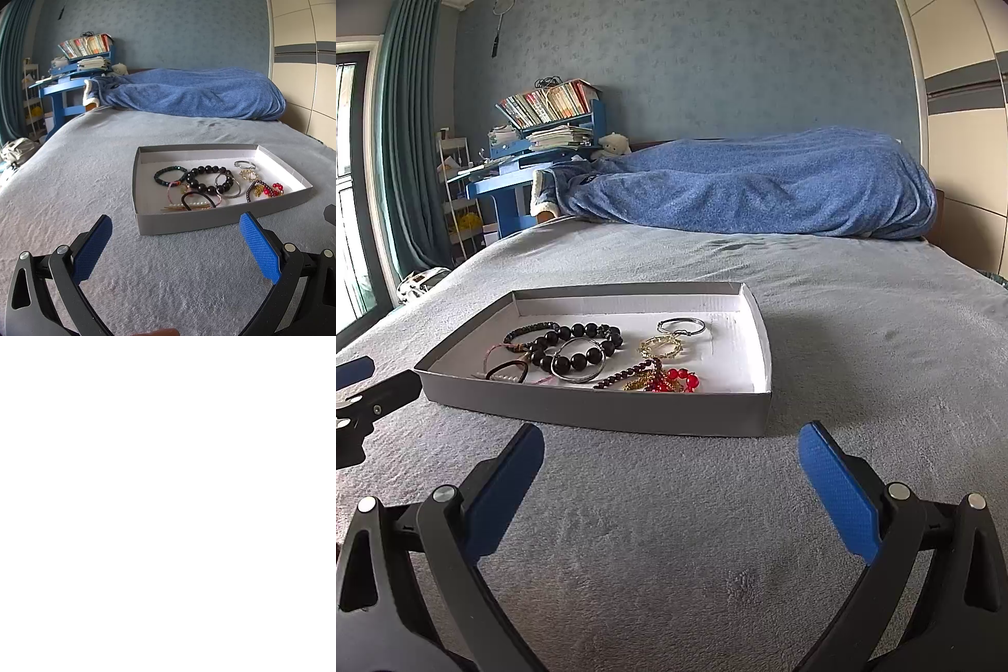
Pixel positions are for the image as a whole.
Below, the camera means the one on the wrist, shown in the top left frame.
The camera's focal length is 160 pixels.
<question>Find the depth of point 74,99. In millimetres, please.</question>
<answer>1578 millimetres</answer>
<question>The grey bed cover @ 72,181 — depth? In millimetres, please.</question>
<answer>265 millimetres</answer>
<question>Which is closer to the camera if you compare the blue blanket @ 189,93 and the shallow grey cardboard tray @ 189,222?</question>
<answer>The shallow grey cardboard tray</answer>
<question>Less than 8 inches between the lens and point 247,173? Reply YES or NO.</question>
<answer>NO</answer>
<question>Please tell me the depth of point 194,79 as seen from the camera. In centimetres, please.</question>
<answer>104.4 centimetres</answer>
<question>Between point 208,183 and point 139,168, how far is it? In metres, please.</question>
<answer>0.127 metres</answer>
